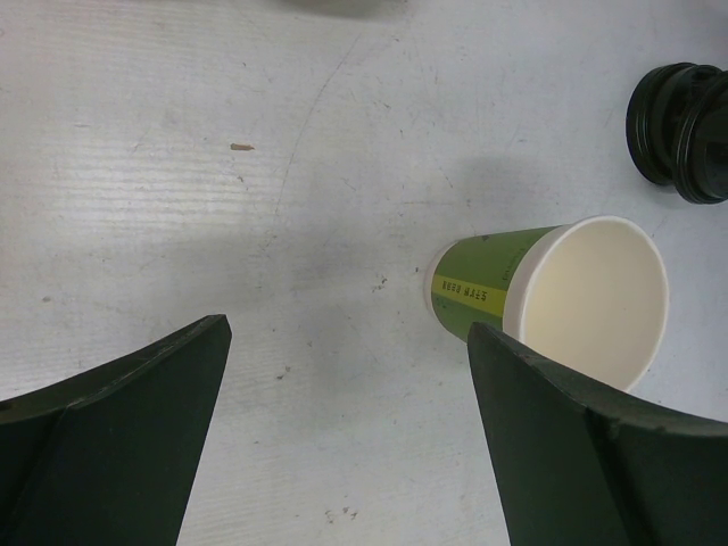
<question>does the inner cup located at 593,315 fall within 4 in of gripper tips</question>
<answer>nope</answer>
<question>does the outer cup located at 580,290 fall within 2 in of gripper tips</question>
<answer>nope</answer>
